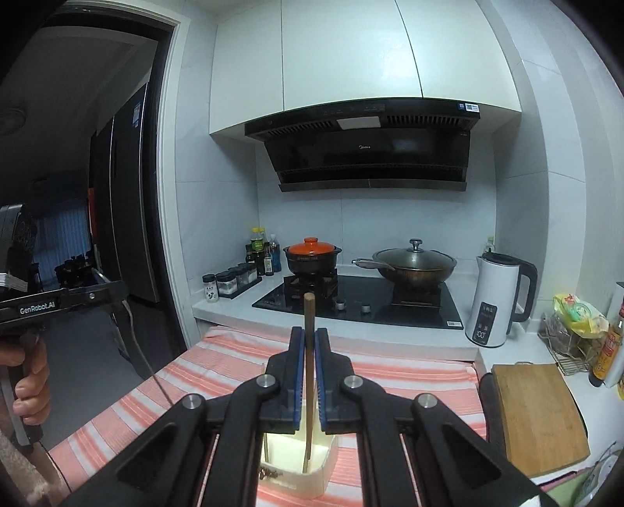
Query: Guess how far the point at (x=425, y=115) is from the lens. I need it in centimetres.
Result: ~59.0 cm
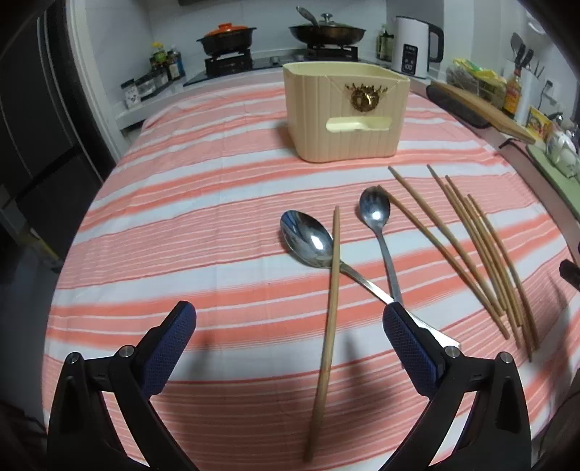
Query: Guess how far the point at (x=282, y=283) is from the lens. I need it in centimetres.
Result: ~18.7 cm
